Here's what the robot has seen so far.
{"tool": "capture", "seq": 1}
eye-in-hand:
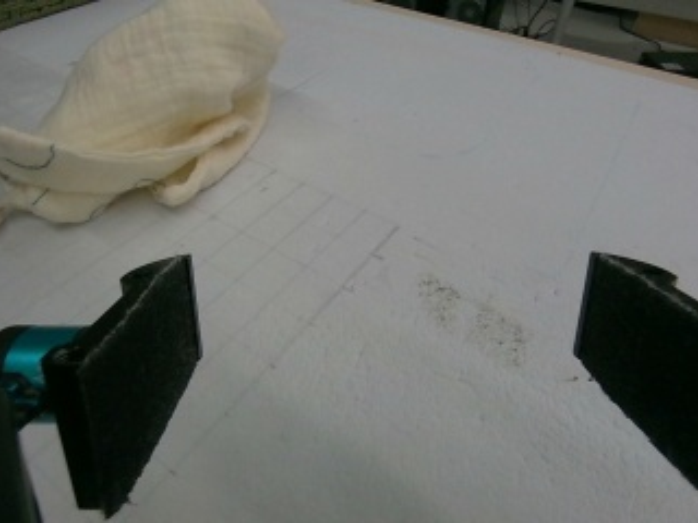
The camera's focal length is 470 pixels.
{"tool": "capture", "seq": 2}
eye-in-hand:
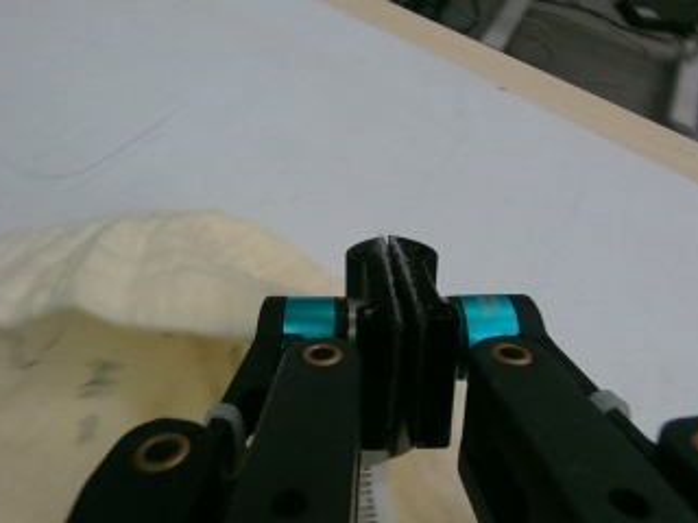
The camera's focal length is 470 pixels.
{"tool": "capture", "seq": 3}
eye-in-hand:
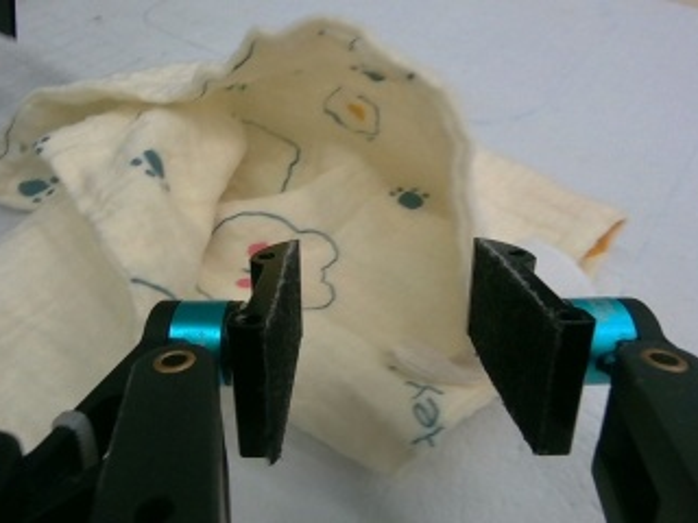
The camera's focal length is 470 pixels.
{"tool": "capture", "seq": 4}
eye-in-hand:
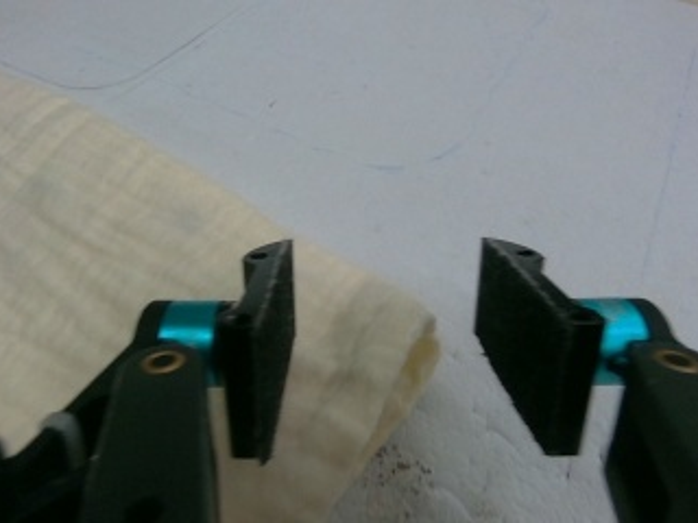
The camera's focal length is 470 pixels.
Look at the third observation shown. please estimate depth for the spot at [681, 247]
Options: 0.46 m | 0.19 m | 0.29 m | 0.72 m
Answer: 0.19 m
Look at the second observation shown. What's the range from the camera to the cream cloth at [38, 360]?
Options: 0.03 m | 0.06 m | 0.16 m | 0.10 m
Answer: 0.16 m
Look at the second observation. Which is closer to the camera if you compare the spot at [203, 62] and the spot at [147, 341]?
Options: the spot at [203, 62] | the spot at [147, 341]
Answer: the spot at [147, 341]
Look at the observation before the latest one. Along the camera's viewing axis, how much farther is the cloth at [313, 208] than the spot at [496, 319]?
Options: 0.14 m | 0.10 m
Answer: 0.10 m
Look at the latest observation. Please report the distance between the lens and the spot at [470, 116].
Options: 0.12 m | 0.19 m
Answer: 0.19 m
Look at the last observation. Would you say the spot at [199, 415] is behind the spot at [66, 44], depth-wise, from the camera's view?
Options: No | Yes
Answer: No
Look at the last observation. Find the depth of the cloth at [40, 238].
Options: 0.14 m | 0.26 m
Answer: 0.14 m
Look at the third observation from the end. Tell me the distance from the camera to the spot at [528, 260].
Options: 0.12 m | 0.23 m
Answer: 0.23 m
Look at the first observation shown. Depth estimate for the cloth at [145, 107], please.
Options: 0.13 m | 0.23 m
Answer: 0.23 m
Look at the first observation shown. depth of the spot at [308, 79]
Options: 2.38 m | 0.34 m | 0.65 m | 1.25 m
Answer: 0.34 m
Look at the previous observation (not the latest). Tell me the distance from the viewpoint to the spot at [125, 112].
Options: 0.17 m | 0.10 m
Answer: 0.17 m
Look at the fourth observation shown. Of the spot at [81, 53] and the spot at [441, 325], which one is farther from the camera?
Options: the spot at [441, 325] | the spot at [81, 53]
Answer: the spot at [81, 53]
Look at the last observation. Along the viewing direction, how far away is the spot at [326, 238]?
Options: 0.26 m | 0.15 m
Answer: 0.15 m
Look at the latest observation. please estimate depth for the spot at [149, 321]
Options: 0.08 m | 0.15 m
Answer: 0.08 m
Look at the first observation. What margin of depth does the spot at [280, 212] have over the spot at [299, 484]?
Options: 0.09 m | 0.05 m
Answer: 0.09 m
